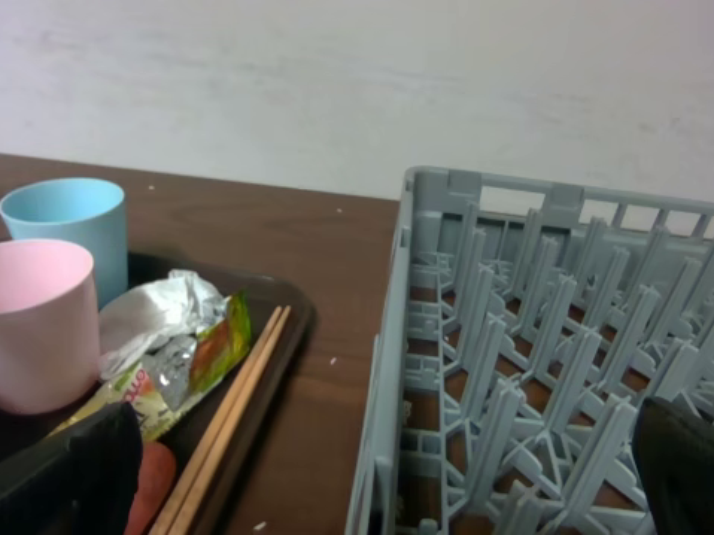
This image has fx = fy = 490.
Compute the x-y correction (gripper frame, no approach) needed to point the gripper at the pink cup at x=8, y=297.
left 0.230 m / down 0.066 m
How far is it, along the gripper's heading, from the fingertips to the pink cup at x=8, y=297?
0.180 m
